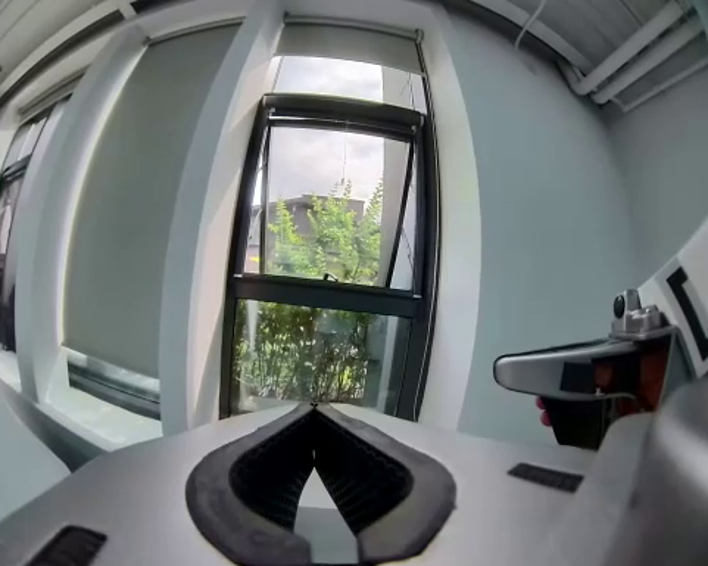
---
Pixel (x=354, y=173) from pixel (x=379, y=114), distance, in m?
about 0.292 m
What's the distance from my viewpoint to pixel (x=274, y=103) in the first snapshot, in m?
about 0.792 m
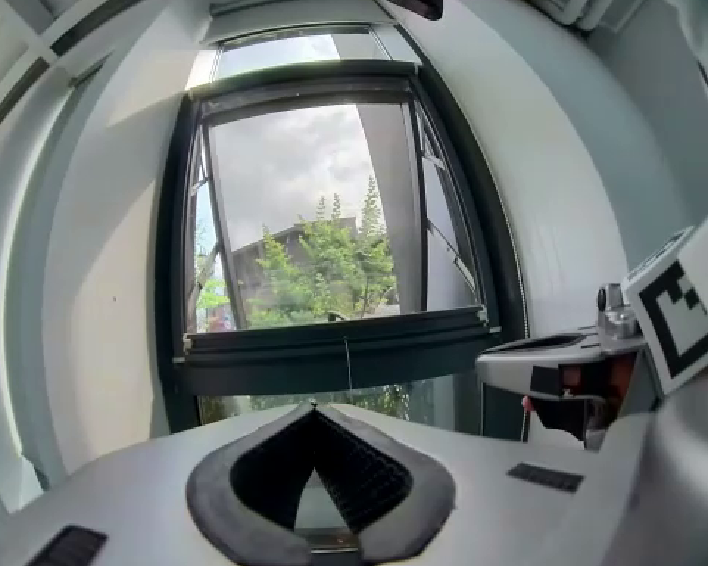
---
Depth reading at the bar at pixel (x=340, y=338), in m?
about 0.417 m
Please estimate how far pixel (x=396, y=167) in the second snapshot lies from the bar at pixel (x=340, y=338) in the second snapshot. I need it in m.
about 0.599 m
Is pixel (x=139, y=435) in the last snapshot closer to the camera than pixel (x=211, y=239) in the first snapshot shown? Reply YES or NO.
YES
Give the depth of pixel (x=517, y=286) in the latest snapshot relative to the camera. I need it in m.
about 0.432 m
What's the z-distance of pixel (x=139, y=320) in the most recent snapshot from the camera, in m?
about 0.289 m
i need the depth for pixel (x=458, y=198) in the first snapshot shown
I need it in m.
about 0.741 m
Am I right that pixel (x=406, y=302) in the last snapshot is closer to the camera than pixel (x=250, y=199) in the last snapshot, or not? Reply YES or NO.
NO
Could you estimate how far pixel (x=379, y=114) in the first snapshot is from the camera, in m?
about 0.884 m
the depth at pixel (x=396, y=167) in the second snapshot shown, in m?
about 0.714 m
